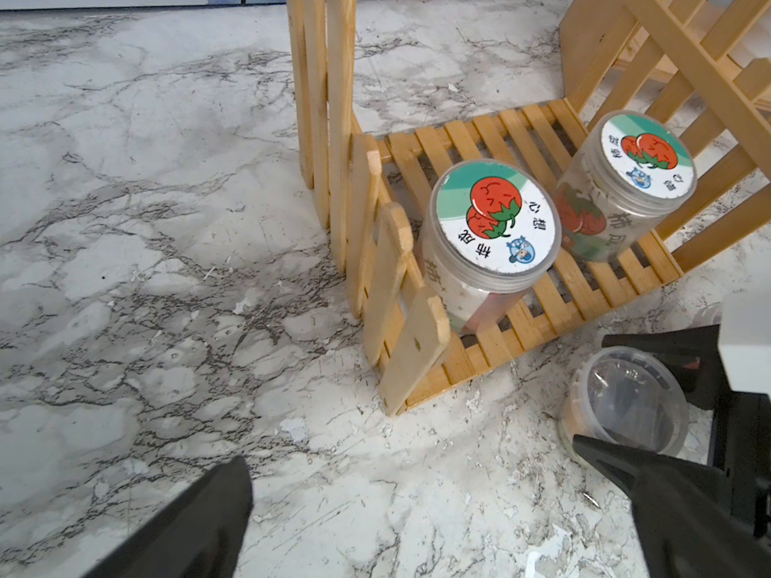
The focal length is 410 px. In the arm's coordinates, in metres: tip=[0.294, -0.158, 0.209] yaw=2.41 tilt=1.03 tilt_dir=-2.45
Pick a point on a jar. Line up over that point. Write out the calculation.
Jar: at (490, 239)
Where the gripper would land: (370, 507)
Gap right in the picture ≈ 0.050 m
Gap up in the picture ≈ 0.123 m
Picture right, in the arm's axes = (cos(yaw), sin(yaw)) = (cos(2.41), sin(2.41)) = (-0.744, 0.668)
Picture up, in the arm's axes = (-sin(yaw), cos(yaw)) = (-0.668, -0.744)
Move = gap right * picture right + gap up * picture up = 0.050 * (-0.744, 0.668) + 0.123 * (-0.668, -0.744) = (-0.119, -0.058) m
Target = tip + move = (0.294, -0.158) + (-0.119, -0.058) = (0.175, -0.216) m
Distance to move = sqrt((-0.119)^2 + (-0.058)^2) = 0.132 m
Already lined up (within 0.02 m)? 0.132 >= 0.02, so no
